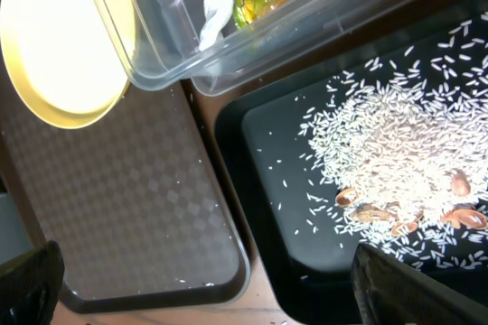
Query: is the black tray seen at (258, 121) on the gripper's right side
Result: yes
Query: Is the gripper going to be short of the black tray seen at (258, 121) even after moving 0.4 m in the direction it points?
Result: no
